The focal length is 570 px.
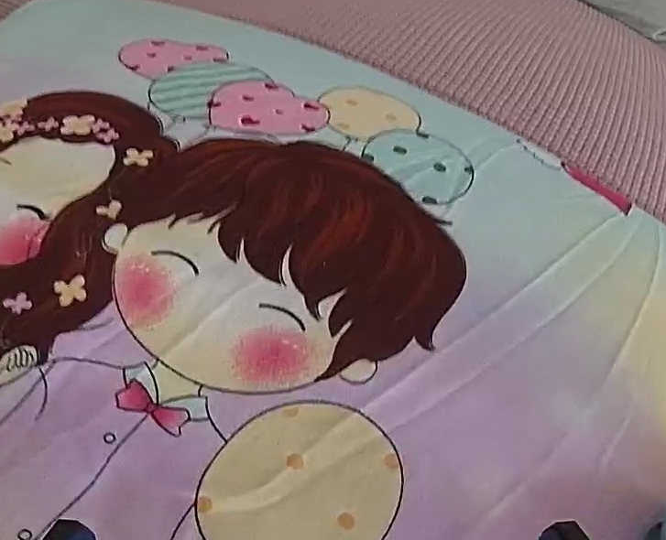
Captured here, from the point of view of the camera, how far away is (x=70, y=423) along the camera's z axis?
0.17m

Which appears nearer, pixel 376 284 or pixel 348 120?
pixel 376 284

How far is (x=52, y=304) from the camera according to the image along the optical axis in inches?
7.74

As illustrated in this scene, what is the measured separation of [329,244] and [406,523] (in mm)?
117

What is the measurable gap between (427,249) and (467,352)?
0.05 metres

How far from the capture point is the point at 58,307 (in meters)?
0.20

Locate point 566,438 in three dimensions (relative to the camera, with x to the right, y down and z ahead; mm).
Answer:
(90, 61, 194)

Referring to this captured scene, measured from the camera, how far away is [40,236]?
0.21 m

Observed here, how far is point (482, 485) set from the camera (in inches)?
6.98

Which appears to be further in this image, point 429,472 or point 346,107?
point 346,107

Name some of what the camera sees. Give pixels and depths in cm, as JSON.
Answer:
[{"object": "cartoon blanket", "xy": [223, 383], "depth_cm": 18.9}]

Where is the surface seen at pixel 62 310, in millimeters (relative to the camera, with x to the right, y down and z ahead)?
(-102, 12, 195)

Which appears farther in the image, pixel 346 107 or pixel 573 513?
pixel 346 107

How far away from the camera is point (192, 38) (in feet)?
1.16

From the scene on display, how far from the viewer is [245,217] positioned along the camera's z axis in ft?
0.78

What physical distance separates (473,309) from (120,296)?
14.1cm

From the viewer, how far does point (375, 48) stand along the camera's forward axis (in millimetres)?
414

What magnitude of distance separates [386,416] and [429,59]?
0.32m
